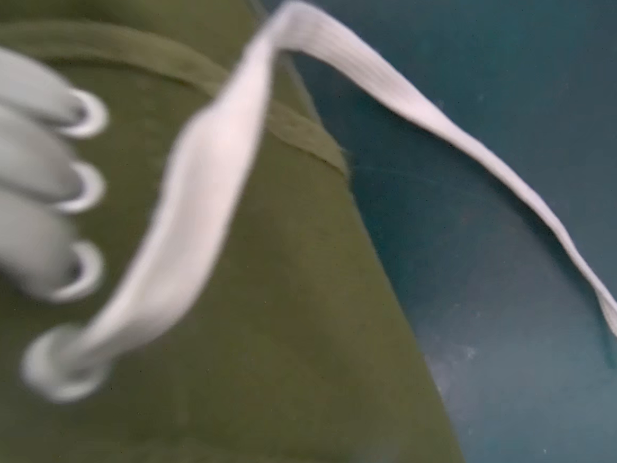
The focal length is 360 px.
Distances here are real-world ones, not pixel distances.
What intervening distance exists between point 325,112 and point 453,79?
0.045m

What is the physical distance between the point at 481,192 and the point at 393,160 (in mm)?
33

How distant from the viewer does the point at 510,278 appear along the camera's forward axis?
12.6cm

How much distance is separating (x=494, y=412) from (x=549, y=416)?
0.073ft

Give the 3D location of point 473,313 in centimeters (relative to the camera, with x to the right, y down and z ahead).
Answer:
(6.2, 2.9, 12.8)

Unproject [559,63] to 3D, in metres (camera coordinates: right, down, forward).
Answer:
(0.086, -0.054, 0.118)

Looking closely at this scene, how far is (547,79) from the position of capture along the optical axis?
11.8cm

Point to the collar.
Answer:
[262,370]

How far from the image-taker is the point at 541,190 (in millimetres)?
122

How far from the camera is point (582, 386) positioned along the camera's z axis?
0.425 ft

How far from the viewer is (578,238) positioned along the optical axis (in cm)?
12.3

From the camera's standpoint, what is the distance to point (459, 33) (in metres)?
0.118

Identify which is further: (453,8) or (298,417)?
(453,8)

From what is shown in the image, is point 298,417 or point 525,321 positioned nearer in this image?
point 298,417

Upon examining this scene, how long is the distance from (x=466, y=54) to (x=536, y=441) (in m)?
0.139

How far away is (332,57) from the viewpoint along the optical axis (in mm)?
112

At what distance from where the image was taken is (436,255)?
0.414ft
